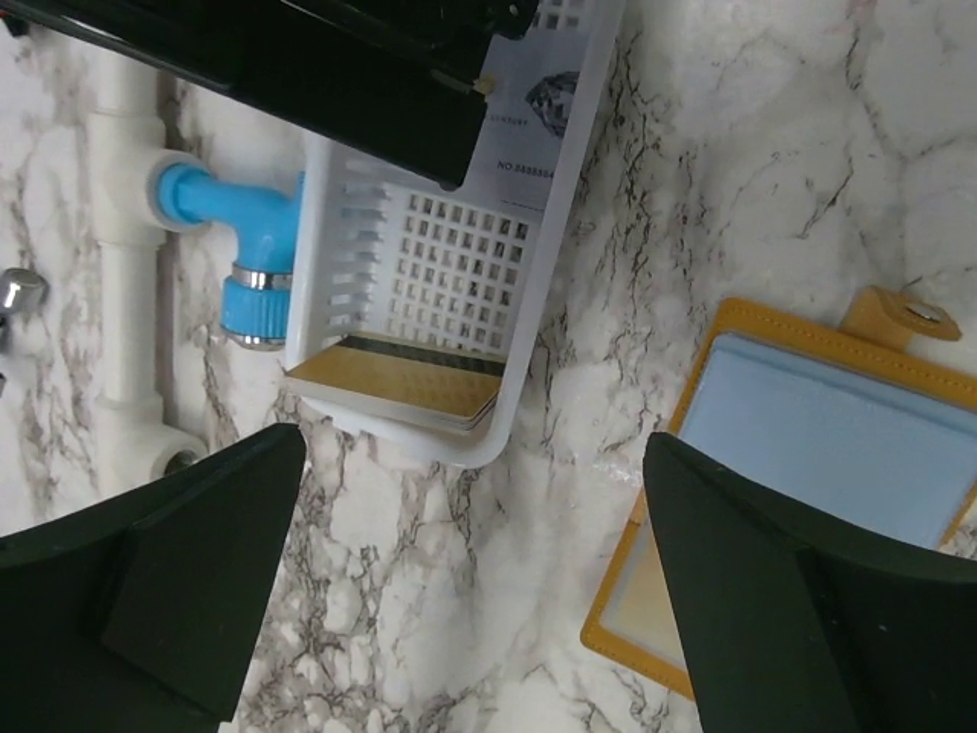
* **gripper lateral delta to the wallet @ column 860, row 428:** 13.7 centimeters to the right
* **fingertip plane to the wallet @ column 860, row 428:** 3.9 centimeters
